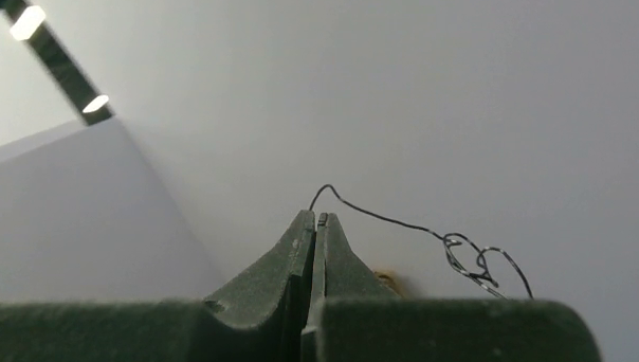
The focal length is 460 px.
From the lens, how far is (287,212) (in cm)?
82.2

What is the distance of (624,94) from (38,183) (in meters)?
0.899

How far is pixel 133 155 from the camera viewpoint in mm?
972

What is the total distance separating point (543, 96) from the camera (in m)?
0.516

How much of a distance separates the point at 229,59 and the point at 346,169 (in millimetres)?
263

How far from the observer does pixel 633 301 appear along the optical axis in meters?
0.562

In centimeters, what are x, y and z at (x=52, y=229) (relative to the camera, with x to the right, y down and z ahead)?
(-46.5, 8.3, 81.4)

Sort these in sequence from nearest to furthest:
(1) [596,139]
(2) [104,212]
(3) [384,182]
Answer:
(1) [596,139] < (3) [384,182] < (2) [104,212]

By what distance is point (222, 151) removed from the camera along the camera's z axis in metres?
0.845

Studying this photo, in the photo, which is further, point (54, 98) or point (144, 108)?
point (54, 98)

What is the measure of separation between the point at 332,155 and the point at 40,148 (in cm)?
54.5

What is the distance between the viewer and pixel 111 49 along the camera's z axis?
89.5cm

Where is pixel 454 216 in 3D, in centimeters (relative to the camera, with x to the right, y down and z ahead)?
(19.2, 5.0, 64.8)

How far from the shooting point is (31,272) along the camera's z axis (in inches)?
30.32

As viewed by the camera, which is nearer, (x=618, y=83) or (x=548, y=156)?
(x=618, y=83)

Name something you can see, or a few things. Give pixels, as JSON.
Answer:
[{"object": "kinked black strand", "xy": [396, 222]}]

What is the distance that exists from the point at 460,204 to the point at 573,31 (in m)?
0.264

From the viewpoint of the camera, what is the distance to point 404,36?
0.572 m
